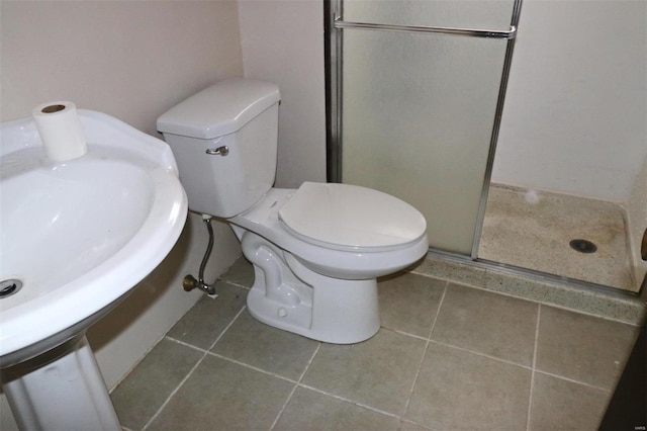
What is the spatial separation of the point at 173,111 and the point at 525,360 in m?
1.40

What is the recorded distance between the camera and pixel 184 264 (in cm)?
186

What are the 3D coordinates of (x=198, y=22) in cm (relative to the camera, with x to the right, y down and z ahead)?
(-41, -64, 168)

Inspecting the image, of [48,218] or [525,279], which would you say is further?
[525,279]

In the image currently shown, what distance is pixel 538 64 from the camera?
7.70 ft

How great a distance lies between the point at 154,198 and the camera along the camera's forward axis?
0.90 metres

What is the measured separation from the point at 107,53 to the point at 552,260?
5.90ft

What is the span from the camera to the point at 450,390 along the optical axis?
161cm

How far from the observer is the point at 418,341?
1803mm

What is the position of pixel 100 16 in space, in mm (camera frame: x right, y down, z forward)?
(-580, -517, 1325)

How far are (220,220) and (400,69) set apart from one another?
85 cm

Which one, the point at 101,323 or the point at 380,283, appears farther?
the point at 380,283

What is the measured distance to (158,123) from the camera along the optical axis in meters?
1.52

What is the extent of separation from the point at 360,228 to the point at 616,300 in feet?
3.39

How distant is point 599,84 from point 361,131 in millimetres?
1182

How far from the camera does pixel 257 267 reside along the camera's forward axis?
189 cm

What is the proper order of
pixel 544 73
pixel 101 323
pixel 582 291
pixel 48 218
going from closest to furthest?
pixel 48 218 < pixel 101 323 < pixel 582 291 < pixel 544 73

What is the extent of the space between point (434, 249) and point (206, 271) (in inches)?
36.7

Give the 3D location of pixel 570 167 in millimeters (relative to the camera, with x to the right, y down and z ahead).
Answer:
(1211, -235, 2494)

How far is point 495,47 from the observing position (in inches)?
63.7

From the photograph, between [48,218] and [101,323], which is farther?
[101,323]

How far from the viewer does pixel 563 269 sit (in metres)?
2.03

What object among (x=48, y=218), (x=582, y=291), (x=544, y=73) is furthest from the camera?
(x=544, y=73)
